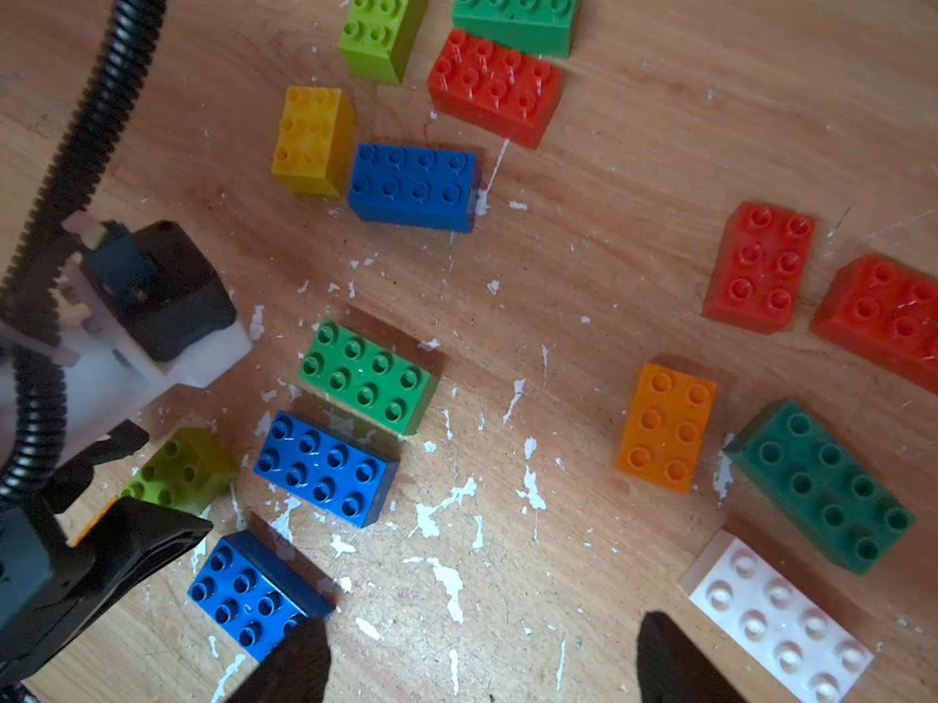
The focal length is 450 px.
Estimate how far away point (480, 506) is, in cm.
22.4
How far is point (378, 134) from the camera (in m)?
0.26
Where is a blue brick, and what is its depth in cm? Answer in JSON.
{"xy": [255, 594], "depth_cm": 21.8}
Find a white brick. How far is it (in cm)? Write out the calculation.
Location: (775, 621)
Opposite edges: (748, 655), (802, 593)
Size in pixels = √((802 − 748)² + (655 − 593)²) = 82 px
Physical size ≈ 3.2 cm
Distance from the camera = focal length × physical size / size in pixels = 450 × 3.2 / 82 = 17.6 cm
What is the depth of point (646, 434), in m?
0.20
